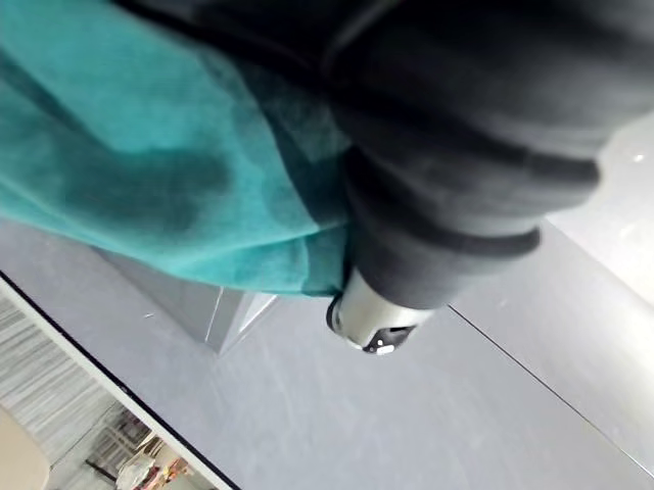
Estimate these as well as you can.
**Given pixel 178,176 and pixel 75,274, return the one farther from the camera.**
pixel 75,274

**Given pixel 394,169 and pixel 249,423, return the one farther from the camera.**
pixel 249,423

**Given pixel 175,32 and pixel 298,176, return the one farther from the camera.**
pixel 298,176

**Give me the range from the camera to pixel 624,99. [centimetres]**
5.8 cm

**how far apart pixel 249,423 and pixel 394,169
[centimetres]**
50.6 cm

